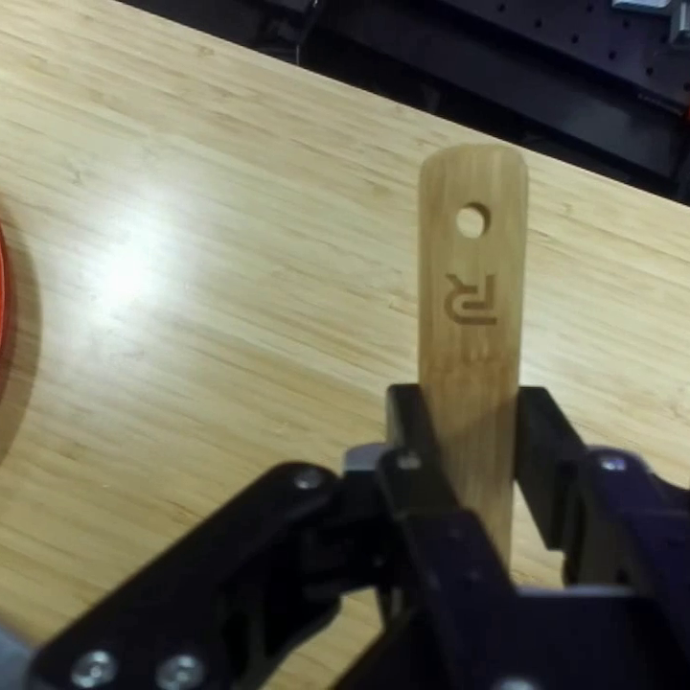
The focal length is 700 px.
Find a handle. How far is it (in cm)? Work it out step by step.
Location: (472, 326)
Opposite edges: (418, 356), (519, 357)
Size in pixels = √((519 − 418)² + (357 − 356)²) = 101 px
Physical size ≈ 2.3 cm
Depth = focal length × physical size / size in pixels = 700 × 2.3 / 101 = 15.9 cm
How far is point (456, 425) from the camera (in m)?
0.16
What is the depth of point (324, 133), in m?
0.38
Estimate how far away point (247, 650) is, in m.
0.10
